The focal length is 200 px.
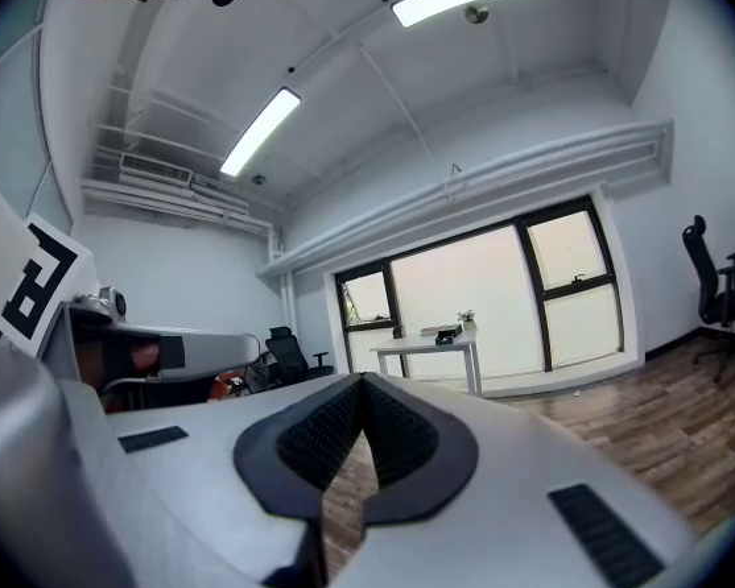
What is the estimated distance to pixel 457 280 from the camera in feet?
7.374

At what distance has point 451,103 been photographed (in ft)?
5.481

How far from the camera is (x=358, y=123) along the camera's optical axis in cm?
194.4

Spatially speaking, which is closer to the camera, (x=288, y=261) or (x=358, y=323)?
(x=288, y=261)

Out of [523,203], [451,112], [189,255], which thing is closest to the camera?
[523,203]

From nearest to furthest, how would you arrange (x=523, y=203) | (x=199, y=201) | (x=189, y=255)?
1. (x=523, y=203)
2. (x=199, y=201)
3. (x=189, y=255)

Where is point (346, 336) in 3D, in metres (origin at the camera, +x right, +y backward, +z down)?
(-0.326, -3.081, 0.671)

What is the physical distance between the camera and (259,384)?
252.6cm

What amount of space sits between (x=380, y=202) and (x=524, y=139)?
5.660 ft

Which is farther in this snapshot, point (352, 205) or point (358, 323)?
point (358, 323)

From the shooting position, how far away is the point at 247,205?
264.1cm

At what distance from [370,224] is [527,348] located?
218.8 centimetres

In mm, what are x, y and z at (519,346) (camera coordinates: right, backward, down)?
(1651, -1872, 596)

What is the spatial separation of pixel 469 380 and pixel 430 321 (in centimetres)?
109.5

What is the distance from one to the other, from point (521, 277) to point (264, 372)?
332.9cm

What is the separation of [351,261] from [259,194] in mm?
2014

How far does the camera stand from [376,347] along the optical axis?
181.7 cm

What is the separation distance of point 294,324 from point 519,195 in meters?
3.390

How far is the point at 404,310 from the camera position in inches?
103.54

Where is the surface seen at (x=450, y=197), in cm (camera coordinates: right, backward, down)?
(77.0, -163.2, -88.0)

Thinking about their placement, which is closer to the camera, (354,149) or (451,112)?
(451,112)

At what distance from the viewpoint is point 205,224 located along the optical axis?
8.084 feet

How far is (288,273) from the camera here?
3.126 m
